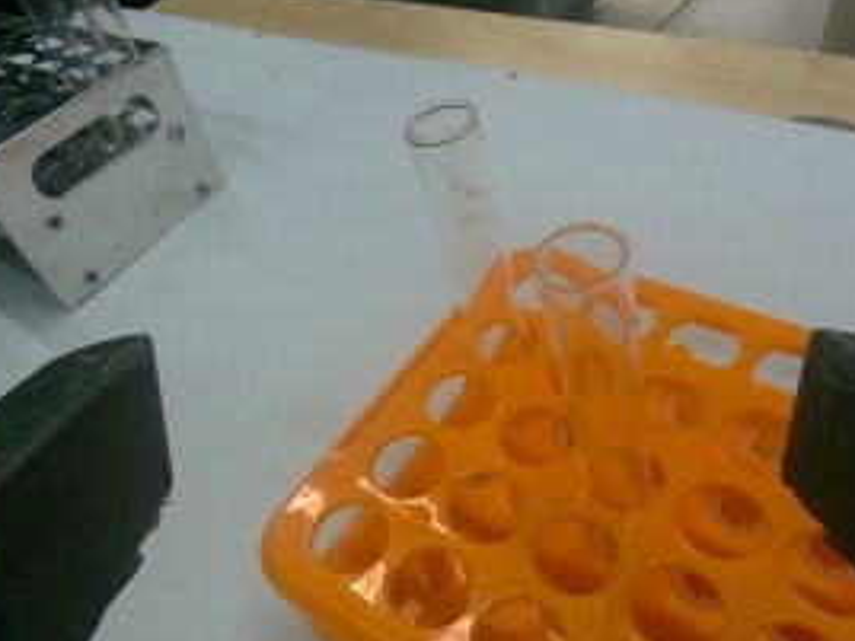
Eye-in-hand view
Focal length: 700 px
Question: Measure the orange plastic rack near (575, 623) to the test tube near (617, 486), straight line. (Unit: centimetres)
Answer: 3.1cm

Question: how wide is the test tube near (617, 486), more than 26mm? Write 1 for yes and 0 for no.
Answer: 0

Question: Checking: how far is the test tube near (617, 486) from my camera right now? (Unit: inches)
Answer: 5.9in

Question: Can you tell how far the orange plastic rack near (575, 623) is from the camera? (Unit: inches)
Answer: 5.4in

